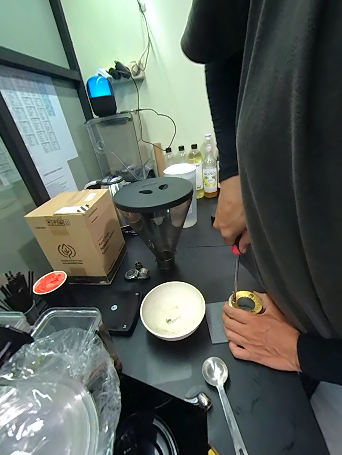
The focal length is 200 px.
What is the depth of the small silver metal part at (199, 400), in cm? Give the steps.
Edge pixels: (184, 398), (209, 408)
Actual size ≈ 4.6 cm
Size in pixels = √((209 − 184)² + (408 − 398)²) = 27 px
Distance from the camera = focal length × actual size ÷ size in pixels = 200 × 4.6 ÷ 27 = 34.1 cm
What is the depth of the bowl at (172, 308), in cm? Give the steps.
Edge pixels: (140, 311), (205, 311)
Actual size ≈ 15.6 cm
Size in pixels = 205 − 140 = 65 px
Distance from the camera = focal length × actual size ÷ size in pixels = 200 × 15.6 ÷ 65 = 48.0 cm
